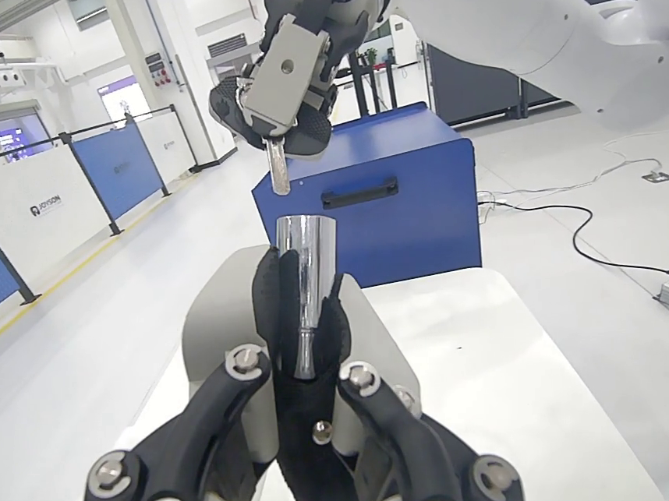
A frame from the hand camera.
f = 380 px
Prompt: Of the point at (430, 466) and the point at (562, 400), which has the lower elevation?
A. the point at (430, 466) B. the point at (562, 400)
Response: B.

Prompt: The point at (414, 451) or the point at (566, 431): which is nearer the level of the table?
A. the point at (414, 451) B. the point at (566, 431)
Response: B.

